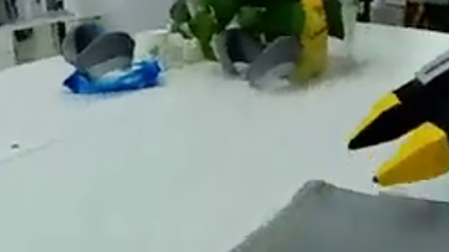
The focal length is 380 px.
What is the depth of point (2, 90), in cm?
73.5
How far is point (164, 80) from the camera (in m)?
0.726
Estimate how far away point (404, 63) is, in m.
0.797
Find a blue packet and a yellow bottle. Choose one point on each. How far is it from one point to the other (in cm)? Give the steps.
Blue packet: at (143, 76), depth ≈ 67.5 cm
Yellow bottle: at (316, 33), depth ≈ 66.3 cm
Difference in the image plane ≈ 32.7 cm
Depth difference = 67.5 - 66.3 = 1.2 cm
Total distance = √(difference in the image plane² + depth difference²) = √(32.7² + 1.2²) = 32.7 cm
